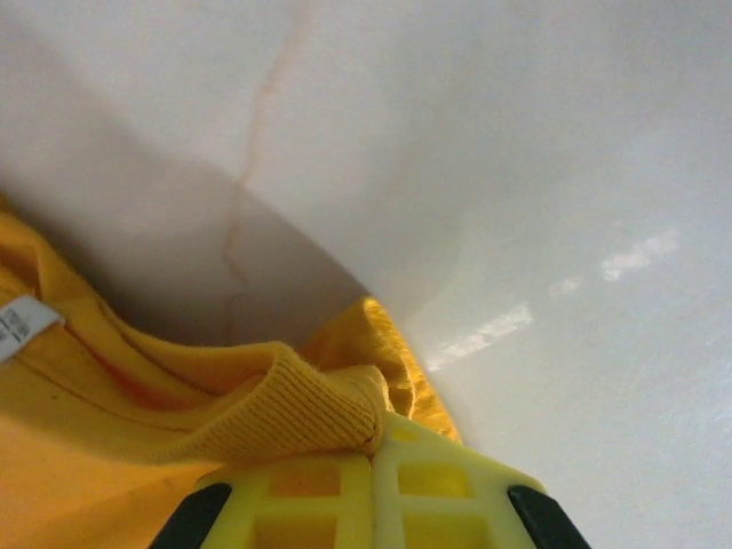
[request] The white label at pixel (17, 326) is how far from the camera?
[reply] Approx. 11.0 centimetres
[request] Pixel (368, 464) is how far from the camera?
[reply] Approx. 7.0 centimetres
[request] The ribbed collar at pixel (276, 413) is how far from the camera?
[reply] Approx. 7.4 centimetres
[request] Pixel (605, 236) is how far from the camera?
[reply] Approx. 10.6 centimetres
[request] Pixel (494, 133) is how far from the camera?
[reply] Approx. 10.1 centimetres
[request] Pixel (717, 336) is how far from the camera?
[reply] Approx. 11.1 centimetres
